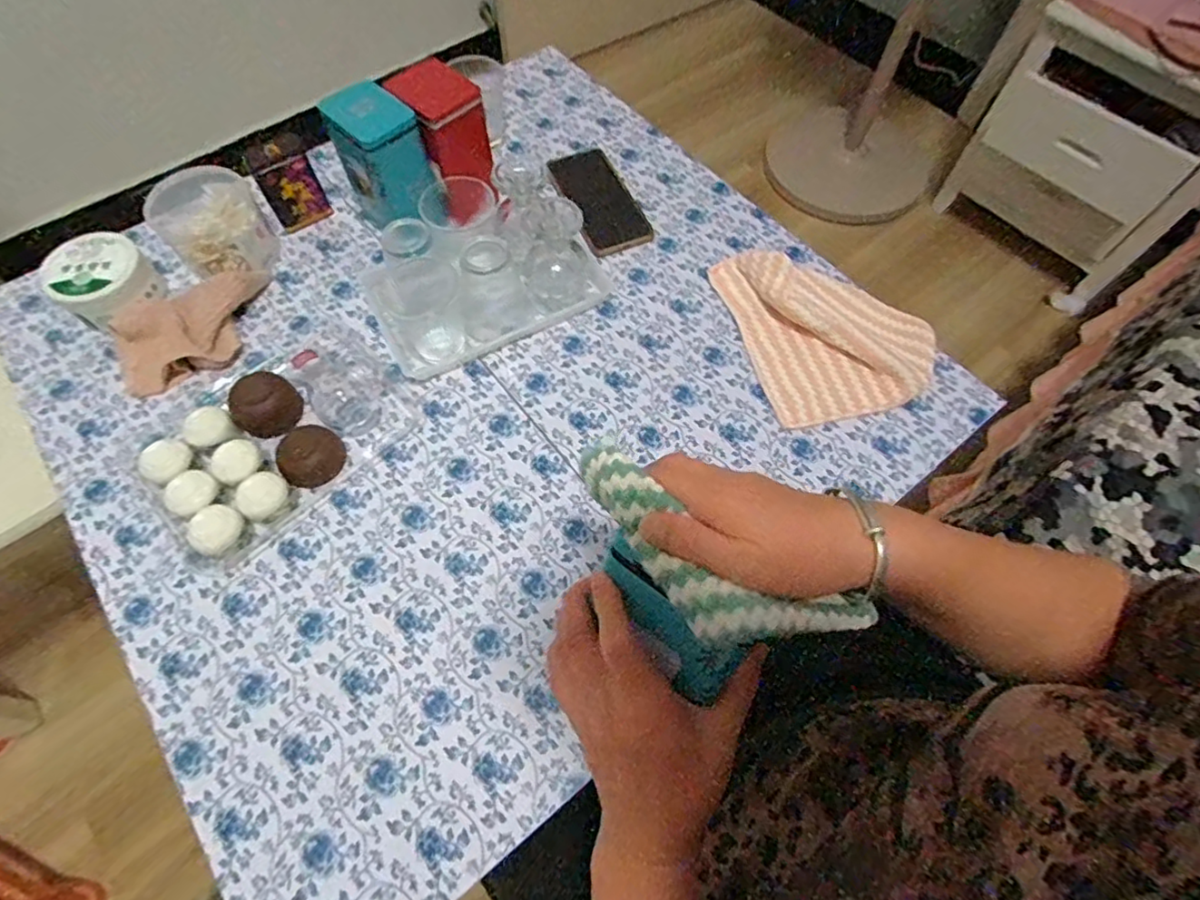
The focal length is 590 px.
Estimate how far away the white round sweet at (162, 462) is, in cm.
53.9
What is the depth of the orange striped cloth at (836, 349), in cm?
62.6
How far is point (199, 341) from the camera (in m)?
0.594
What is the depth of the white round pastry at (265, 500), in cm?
52.4
